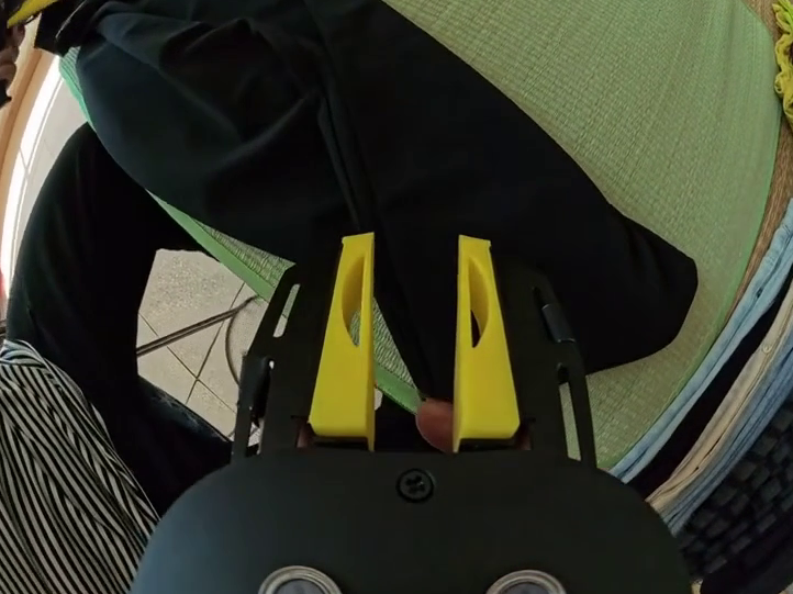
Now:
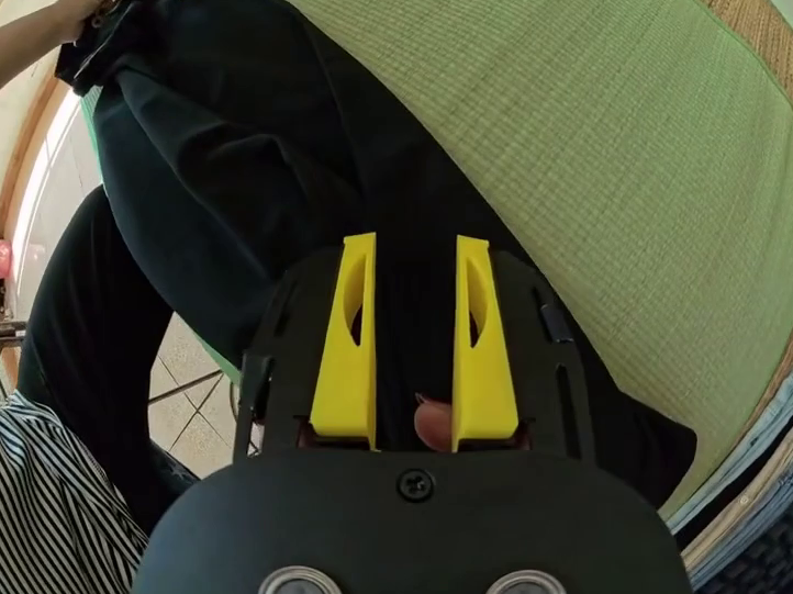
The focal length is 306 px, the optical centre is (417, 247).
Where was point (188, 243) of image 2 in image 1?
[168, 127]
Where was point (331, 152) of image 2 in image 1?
[295, 25]
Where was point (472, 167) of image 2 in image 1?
[420, 21]
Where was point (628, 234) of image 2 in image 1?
[573, 64]
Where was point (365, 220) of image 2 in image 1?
[327, 63]
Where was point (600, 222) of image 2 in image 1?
[543, 54]
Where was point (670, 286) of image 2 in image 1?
[625, 109]
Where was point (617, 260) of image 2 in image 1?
[566, 85]
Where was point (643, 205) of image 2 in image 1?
[583, 43]
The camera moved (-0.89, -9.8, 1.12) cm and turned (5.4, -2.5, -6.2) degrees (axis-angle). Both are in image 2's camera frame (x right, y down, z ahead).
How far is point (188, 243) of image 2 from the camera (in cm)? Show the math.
In image 1: (168, 127)
Lens distortion: too large to triangulate
Depth ≈ 20.0 cm
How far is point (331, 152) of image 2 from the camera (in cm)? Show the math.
In image 1: (295, 25)
Lens distortion: too large to triangulate
Depth ≈ 20.1 cm
